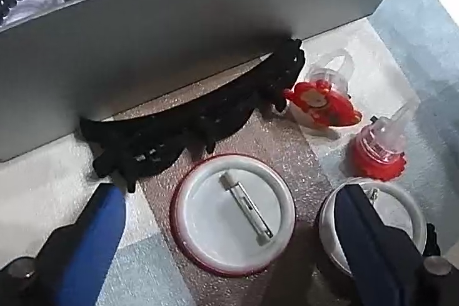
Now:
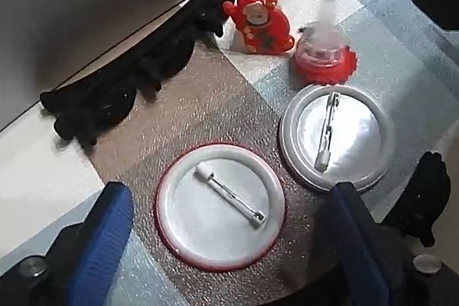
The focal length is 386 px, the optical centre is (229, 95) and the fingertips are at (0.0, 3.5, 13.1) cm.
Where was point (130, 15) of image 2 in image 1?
[191, 62]
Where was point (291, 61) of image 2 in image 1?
[348, 148]
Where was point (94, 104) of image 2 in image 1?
[140, 152]
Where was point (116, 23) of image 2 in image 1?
[175, 66]
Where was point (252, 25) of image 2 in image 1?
[315, 107]
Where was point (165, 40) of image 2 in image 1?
[228, 105]
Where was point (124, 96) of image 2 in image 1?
[172, 150]
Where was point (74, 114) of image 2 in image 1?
[116, 156]
